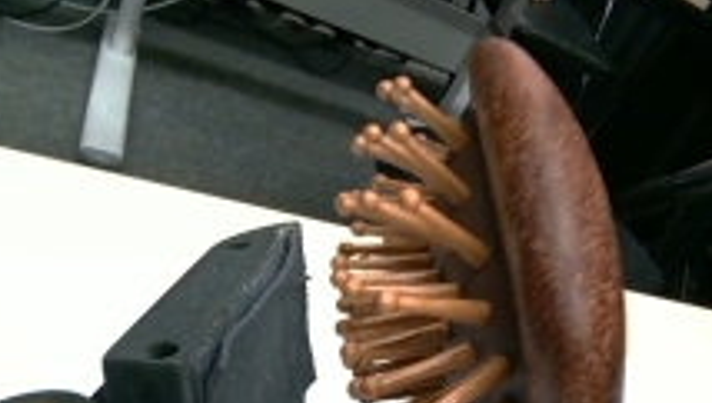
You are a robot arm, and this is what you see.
<question>Would you say pixel (184,74) or the brown wooden paddle hairbrush located at (520,358) is farther from the camera?</question>
<answer>pixel (184,74)</answer>
<question>Distance of the brown wooden paddle hairbrush located at (520,358) relative to pixel (184,74) (metres)?</question>
<answer>1.73 meters</answer>
<question>Find the distance between pixel (291,138) and the camera. (Unit: metres)</question>
<answer>1.73 meters</answer>
